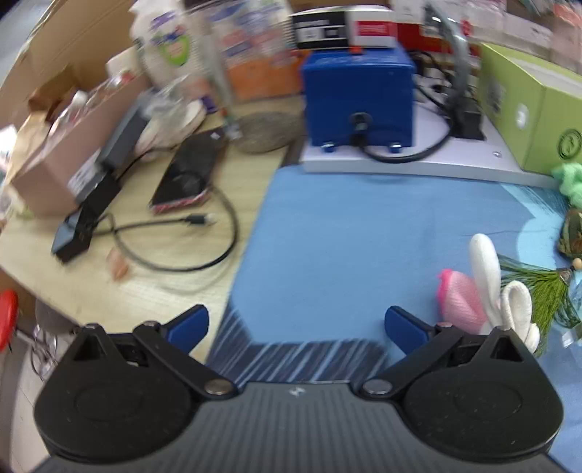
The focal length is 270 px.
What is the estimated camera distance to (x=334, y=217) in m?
0.207

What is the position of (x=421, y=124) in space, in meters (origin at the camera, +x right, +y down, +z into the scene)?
(0.128, -0.124, 0.247)

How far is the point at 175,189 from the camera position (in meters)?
0.273

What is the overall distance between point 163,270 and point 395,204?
0.200m

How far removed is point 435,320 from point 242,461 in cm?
14.2

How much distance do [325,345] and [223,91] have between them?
0.826 feet

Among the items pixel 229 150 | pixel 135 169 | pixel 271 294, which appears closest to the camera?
pixel 271 294

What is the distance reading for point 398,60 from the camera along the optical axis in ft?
0.575

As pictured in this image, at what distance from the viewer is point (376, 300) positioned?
16.1 centimetres

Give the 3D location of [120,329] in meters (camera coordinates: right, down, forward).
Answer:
(-0.153, 0.075, 0.186)

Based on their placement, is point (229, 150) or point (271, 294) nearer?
point (271, 294)

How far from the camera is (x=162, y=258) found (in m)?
0.226

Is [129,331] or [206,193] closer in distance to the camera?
[129,331]

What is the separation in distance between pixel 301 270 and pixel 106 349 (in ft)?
0.445

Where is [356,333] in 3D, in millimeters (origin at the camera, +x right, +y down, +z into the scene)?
(33, 53, 151)

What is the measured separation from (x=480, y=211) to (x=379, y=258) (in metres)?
0.099

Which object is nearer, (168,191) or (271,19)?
(271,19)

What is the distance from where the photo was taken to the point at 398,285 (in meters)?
0.164

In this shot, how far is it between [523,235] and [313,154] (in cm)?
19.7

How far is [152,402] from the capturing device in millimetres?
48

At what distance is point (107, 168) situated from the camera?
306 millimetres

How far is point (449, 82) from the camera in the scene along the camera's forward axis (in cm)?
28.8

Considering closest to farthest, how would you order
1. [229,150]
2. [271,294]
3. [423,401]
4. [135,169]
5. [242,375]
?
1. [423,401]
2. [242,375]
3. [271,294]
4. [229,150]
5. [135,169]
